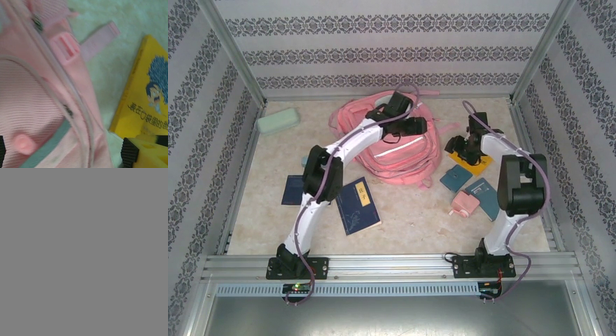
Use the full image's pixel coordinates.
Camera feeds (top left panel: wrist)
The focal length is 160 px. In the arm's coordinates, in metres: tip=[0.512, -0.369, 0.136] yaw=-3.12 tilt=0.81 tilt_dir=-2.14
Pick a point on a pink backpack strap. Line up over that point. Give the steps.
Pink backpack strap: at (100, 39)
Going straight down, the gripper lands at: (14, 130)
Gap right in the picture: about 0.129 m
Gap up in the picture: about 0.142 m
Picture right, in the arm's axes = (cos(yaw), sin(yaw)) = (cos(-3.12), sin(-3.12)) = (-1.000, -0.022)
Picture up, in the arm's axes = (-sin(yaw), cos(yaw)) = (0.022, -1.000)
Move = gap right * picture right + gap up * picture up = 0.129 * (-1.000, -0.022) + 0.142 * (0.022, -1.000) = (-0.126, -0.145) m
Goal = tip + move = (0.512, -0.369) + (-0.126, -0.145) = (0.386, -0.514) m
Length of the move = sqrt((-0.126)^2 + (-0.145)^2) = 0.192 m
Lined up to begin with (within 0.02 m)? 0.192 >= 0.02, so no
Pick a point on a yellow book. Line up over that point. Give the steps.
Yellow book: at (156, 92)
Going straight down, the gripper lands at: (14, 130)
Gap right in the picture: about 0.254 m
Gap up in the picture: about 0.062 m
Picture right, in the arm's axes = (cos(yaw), sin(yaw)) = (cos(-3.12), sin(-3.12)) = (-1.000, -0.022)
Picture up, in the arm's axes = (-sin(yaw), cos(yaw)) = (0.022, -1.000)
Move = gap right * picture right + gap up * picture up = 0.254 * (-1.000, -0.022) + 0.062 * (0.022, -1.000) = (-0.253, -0.068) m
Goal = tip + move = (0.512, -0.369) + (-0.253, -0.068) = (0.259, -0.437) m
Length of the move = sqrt((-0.253)^2 + (-0.068)^2) = 0.262 m
Lined up to begin with (within 0.02 m)? 0.262 >= 0.02, so no
